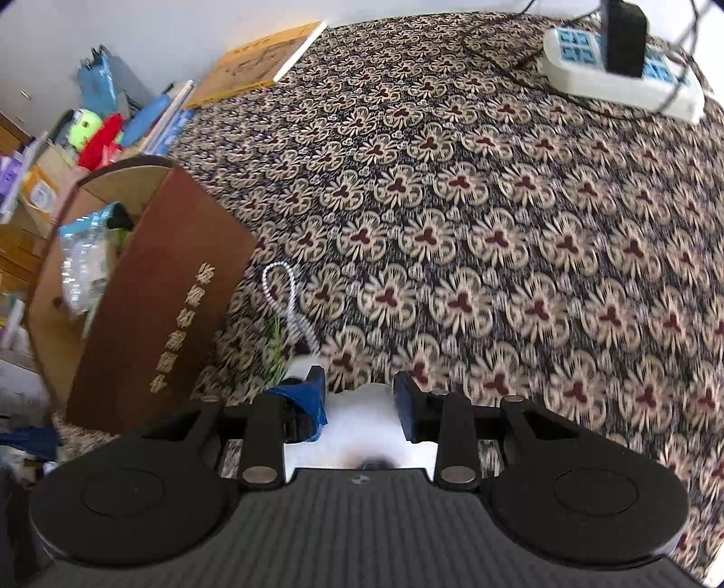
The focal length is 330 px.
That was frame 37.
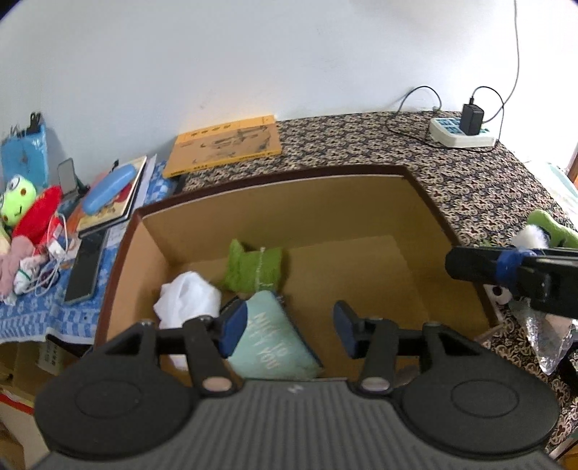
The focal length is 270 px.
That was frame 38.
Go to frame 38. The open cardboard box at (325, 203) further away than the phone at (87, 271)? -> No.
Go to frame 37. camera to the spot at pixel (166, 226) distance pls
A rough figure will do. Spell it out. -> Nineteen centimetres.
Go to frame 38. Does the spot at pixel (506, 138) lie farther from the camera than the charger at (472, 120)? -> Yes.
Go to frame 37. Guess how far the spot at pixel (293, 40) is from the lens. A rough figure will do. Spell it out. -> Forty-one centimetres.
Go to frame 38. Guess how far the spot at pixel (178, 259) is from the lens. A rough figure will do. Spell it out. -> Thirty-four centimetres.
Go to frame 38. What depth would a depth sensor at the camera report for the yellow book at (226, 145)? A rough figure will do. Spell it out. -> Fifty-four centimetres.
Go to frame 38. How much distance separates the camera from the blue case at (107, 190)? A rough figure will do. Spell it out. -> Forty-six centimetres.
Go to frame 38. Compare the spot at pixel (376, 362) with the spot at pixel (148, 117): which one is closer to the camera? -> The spot at pixel (376, 362).
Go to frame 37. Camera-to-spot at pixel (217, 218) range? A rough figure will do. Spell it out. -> Twenty-two centimetres.
